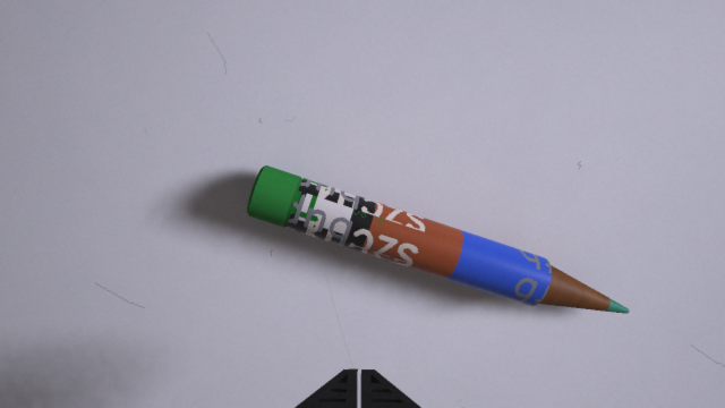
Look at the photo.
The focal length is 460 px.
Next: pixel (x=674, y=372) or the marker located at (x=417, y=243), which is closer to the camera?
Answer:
The marker located at (x=417, y=243)
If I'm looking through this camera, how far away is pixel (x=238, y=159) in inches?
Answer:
6.6 inches
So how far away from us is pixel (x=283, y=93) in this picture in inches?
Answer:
6.4 inches
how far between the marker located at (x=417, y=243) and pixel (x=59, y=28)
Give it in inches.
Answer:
5.6 inches
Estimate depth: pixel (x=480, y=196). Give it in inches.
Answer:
6.8 inches
